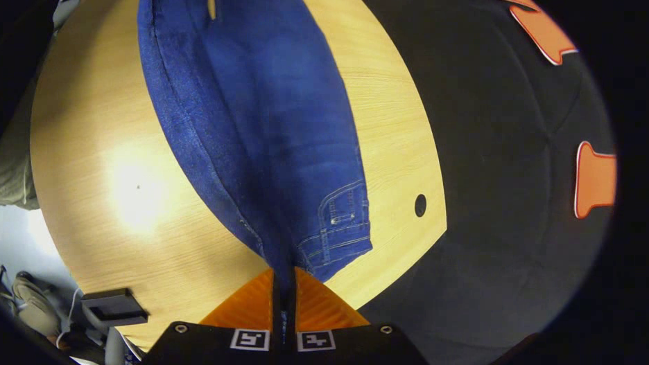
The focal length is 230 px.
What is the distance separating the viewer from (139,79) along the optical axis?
0.486ft

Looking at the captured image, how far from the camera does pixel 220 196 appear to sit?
0.201 meters

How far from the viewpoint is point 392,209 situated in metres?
0.388

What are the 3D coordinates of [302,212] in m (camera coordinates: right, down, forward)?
(-0.026, 0.041, 0.268)

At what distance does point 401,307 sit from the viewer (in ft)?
1.690

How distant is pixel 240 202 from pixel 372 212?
0.719 feet

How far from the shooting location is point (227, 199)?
203 millimetres

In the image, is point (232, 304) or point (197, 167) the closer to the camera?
point (232, 304)

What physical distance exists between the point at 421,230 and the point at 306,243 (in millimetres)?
318

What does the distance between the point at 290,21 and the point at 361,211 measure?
357 millimetres

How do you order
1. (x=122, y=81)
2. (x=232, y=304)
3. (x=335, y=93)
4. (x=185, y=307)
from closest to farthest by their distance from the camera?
(x=232, y=304), (x=122, y=81), (x=185, y=307), (x=335, y=93)

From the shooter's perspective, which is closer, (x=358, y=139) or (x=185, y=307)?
(x=185, y=307)

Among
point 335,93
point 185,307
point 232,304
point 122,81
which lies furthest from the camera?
point 335,93

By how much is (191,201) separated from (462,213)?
0.575 metres

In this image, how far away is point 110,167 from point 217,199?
0.400 feet

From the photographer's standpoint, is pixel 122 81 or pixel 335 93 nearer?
pixel 122 81

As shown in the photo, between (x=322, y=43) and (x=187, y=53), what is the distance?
222mm

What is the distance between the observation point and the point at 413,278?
55.4 centimetres

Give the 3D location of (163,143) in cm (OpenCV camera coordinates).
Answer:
(-15.7, -4.4, 17.4)

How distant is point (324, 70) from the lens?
297mm

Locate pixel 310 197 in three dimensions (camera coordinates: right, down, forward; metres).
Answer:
(-0.017, 0.021, 0.275)

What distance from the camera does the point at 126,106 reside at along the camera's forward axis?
0.474 feet

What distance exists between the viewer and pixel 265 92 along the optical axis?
9.41 inches
